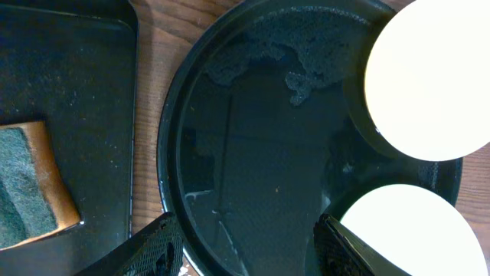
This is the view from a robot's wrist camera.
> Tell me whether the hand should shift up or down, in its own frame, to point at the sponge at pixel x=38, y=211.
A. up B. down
B
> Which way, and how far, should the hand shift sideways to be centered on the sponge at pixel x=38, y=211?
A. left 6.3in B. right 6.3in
A
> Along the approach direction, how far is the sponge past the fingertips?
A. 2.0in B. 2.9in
B
